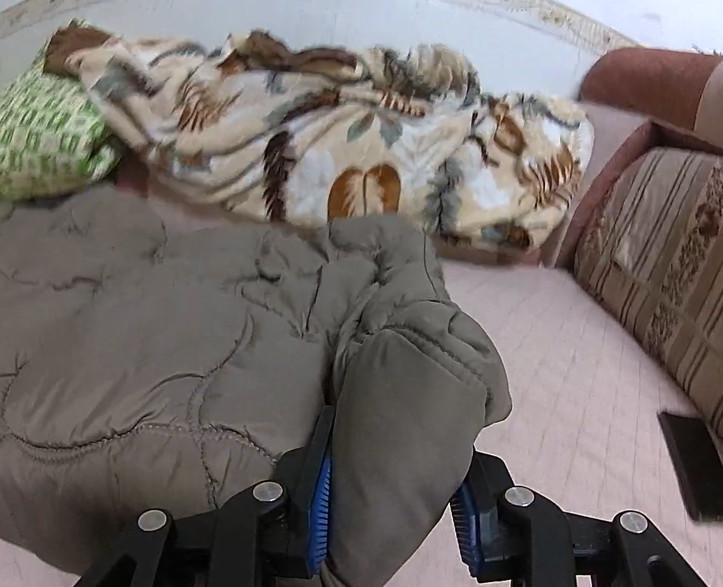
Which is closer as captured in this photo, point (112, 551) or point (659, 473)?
point (112, 551)

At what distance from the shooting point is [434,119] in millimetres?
639

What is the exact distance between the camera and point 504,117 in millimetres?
677

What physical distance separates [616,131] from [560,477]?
2.188ft

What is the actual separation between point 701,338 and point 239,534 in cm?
55.6

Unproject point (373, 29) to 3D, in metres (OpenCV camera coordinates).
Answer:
(0.016, -0.599, 0.733)

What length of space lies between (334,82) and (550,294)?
0.524 metres

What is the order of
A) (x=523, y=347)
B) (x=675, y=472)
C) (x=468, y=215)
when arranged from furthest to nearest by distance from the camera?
(x=468, y=215), (x=523, y=347), (x=675, y=472)

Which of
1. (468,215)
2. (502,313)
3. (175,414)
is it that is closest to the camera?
(175,414)

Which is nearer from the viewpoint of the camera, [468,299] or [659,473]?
[659,473]

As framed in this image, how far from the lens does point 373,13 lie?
714mm

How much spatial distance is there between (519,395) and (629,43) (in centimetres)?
103.8

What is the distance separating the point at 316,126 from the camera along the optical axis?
58.2cm

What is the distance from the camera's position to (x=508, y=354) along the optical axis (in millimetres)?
415

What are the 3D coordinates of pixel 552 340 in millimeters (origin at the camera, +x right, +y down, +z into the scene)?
(245, 59, 457)

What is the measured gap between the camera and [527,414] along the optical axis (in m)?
0.333

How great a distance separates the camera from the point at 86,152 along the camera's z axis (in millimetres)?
476

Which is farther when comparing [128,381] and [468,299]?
[468,299]

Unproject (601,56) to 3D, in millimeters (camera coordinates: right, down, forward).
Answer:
(608, -638, 732)

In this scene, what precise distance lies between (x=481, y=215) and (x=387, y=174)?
0.159 metres

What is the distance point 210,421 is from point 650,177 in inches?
28.50

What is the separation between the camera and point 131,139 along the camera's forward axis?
1.687ft

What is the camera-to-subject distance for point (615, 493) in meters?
0.250
